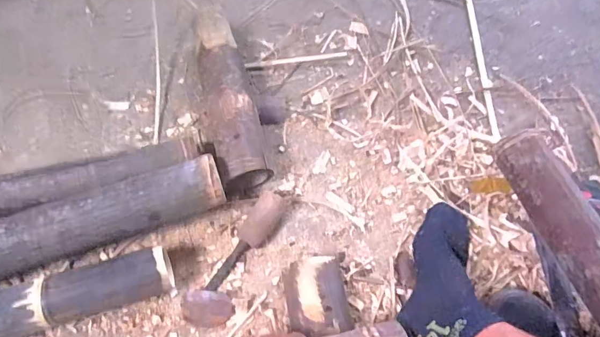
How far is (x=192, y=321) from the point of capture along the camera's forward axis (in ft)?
1.782

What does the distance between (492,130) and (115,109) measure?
63.5 cm

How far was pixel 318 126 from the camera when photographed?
0.710 metres

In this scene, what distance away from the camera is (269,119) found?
2.313 feet

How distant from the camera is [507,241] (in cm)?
61.6

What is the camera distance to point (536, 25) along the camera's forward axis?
0.829m

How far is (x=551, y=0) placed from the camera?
2.790 feet

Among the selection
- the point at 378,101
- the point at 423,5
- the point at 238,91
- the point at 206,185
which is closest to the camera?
the point at 206,185

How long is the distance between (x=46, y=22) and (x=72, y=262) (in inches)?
18.22

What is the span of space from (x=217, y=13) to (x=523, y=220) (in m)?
0.586

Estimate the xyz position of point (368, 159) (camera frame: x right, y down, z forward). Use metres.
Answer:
(0.110, -0.013, 0.692)

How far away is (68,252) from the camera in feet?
1.759

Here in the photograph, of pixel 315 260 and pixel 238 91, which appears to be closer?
pixel 315 260

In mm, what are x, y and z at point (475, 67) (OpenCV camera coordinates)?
(312, -179, 780)

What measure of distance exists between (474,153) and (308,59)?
0.326 metres

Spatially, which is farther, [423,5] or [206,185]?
[423,5]

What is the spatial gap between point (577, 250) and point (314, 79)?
0.466m

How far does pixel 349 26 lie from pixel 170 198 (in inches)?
19.05

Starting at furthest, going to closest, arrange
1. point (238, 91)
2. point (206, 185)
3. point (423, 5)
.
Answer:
1. point (423, 5)
2. point (238, 91)
3. point (206, 185)

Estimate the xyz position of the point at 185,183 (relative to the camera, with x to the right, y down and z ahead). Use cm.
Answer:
(-15.2, 2.0, 55.0)

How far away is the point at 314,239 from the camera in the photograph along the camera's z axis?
2.042ft

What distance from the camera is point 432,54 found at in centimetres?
77.9

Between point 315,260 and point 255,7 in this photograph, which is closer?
point 315,260
